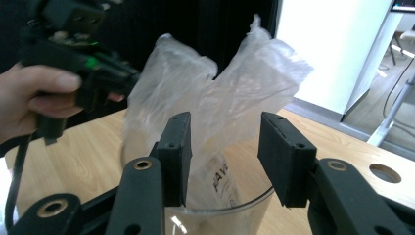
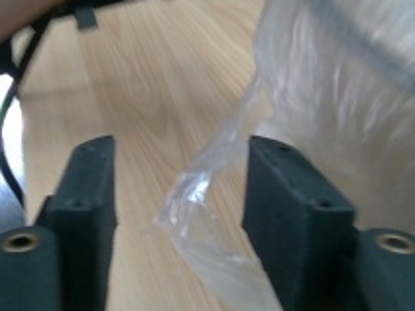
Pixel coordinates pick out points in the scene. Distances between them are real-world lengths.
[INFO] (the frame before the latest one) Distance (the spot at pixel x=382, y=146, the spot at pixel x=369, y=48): 0.68 m
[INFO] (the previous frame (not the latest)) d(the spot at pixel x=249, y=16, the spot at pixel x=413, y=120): 1.60 m
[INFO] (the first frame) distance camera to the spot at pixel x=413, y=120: 1.74 m
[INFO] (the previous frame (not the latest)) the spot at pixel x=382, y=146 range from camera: 1.45 m
